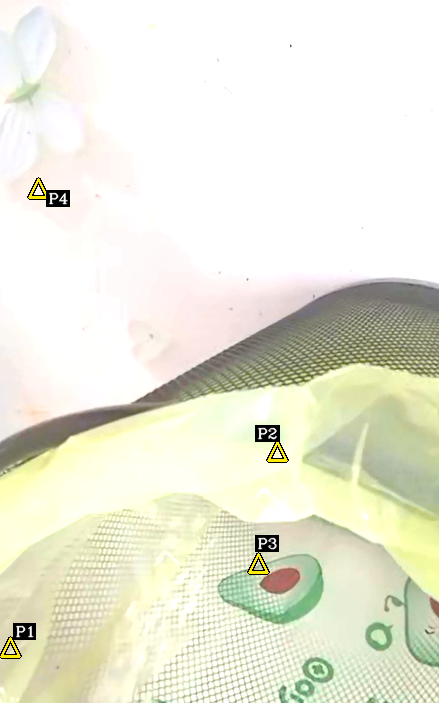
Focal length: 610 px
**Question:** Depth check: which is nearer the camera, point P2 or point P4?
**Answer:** Point P2

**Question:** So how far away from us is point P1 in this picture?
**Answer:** 0.238 m

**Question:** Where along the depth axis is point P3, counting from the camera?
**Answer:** 0.369 m

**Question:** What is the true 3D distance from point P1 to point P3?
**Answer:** 0.166 m

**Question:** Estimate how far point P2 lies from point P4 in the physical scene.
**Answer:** 0.384 m

